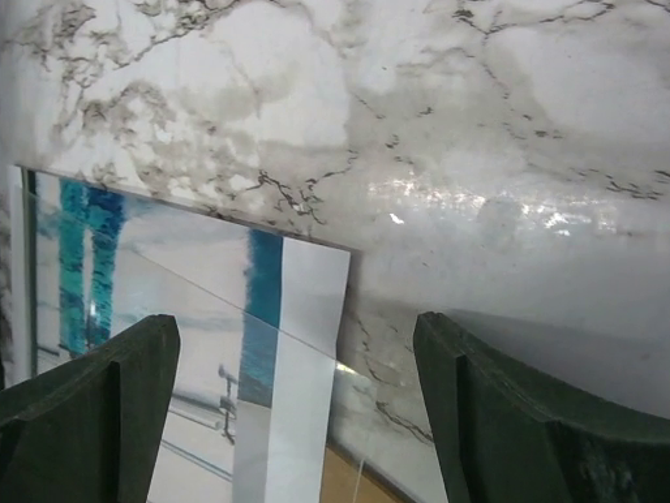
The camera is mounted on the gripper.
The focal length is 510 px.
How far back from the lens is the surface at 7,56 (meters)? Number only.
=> 0.340
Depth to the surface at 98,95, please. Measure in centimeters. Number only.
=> 26.7
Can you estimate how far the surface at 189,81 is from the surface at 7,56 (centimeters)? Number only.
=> 21.2
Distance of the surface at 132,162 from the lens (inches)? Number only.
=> 9.9
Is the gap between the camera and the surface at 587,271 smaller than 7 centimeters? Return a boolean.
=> false
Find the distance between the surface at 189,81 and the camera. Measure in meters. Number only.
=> 0.217
